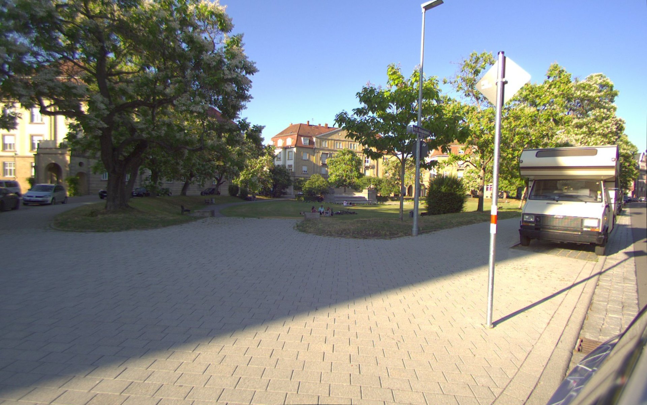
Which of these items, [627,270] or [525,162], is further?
[525,162]

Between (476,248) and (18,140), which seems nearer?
(476,248)

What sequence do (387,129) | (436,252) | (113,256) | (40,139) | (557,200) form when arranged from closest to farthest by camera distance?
1. (113,256)
2. (436,252)
3. (557,200)
4. (387,129)
5. (40,139)

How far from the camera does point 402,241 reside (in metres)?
9.03

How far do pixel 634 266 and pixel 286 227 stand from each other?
887 centimetres

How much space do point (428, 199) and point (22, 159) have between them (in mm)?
59087

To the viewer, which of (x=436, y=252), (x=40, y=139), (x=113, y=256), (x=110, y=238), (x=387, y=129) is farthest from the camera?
(x=40, y=139)

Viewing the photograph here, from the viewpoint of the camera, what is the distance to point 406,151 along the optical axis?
1359 cm

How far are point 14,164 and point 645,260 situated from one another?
6885 cm

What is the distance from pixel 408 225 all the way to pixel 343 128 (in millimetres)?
4239

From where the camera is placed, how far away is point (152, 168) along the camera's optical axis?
1258 inches

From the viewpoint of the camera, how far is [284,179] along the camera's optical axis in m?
70.9

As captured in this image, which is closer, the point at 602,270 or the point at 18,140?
the point at 602,270

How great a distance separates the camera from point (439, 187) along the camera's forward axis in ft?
75.2

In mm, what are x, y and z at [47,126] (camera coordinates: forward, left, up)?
(49904, 40482, 10316)

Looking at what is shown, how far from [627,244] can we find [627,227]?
7827 mm

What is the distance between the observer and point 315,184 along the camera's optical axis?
63369mm

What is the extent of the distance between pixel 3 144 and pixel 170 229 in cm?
5983

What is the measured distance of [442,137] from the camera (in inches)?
543

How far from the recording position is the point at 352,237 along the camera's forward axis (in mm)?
9348

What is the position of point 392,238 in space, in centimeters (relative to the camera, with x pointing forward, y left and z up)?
(965, -212, -110)

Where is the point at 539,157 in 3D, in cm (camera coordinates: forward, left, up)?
(944, -622, 112)

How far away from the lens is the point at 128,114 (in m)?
17.7
